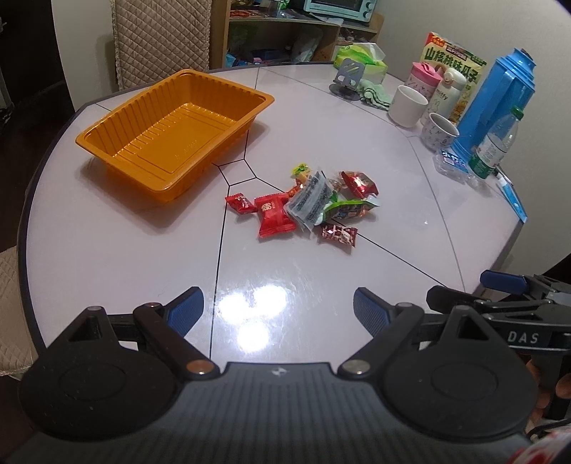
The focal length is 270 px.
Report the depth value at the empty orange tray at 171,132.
432 millimeters

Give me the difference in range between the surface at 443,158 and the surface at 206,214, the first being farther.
138 millimeters

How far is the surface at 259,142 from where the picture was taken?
452 millimeters

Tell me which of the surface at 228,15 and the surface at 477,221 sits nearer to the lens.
the surface at 477,221

